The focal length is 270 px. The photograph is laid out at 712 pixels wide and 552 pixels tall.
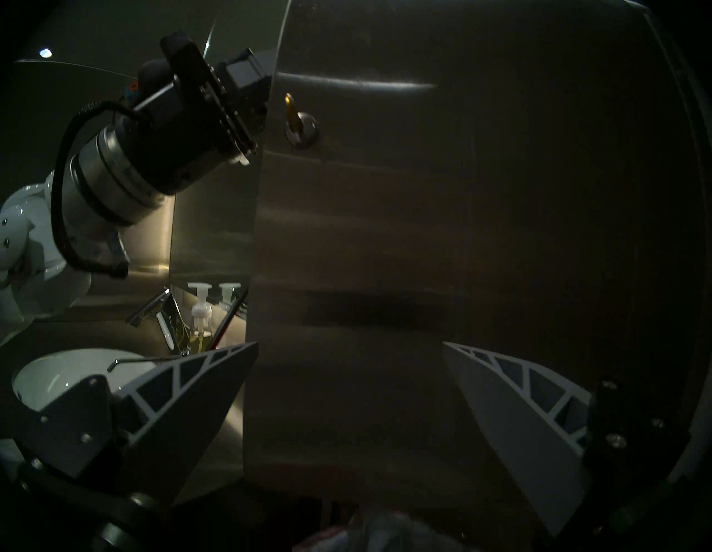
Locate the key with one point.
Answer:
(289, 107)

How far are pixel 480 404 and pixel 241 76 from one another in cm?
23.4

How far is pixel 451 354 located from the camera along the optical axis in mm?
106

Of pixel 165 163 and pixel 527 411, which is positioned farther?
pixel 165 163

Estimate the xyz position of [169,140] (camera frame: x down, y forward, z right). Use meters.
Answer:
(-0.088, 0.162, -0.121)

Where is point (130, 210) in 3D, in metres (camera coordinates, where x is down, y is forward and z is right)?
(-0.046, 0.176, -0.161)

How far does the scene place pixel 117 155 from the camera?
0.502ft

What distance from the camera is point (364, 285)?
0.150 m

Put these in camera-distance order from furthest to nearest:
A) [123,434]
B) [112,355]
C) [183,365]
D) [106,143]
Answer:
[112,355] → [106,143] → [183,365] → [123,434]

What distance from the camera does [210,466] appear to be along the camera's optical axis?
31.8 cm

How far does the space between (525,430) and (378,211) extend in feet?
0.400

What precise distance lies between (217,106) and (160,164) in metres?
0.056

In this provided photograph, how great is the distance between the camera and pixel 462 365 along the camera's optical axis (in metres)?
0.097

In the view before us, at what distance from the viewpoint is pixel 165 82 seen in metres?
0.171

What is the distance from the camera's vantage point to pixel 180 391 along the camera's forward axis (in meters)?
0.065

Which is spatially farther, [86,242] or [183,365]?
[86,242]

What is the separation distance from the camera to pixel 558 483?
0.050 m

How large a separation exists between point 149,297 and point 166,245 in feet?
0.785
